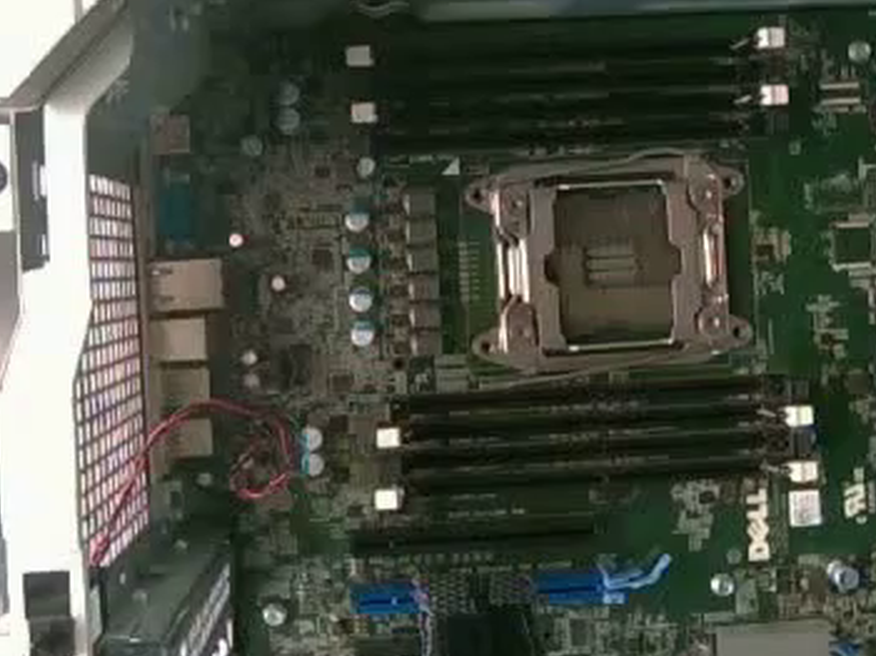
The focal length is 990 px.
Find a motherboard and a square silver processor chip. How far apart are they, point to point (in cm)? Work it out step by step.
Motherboard: pixel (542, 278), depth ≈ 35.5 cm
Square silver processor chip: pixel (610, 245), depth ≈ 36.0 cm
Difference in the image plane ≈ 2.8 cm
Depth difference = 36.0 − 35.5 = 0.5 cm
Straight-line distance = √(difference in the image plane² + depth difference²) = √(2.8² + 0.5²) = 2.8 cm
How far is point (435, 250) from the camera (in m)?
0.357
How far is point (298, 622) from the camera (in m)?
0.358
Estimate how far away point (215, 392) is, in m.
0.353
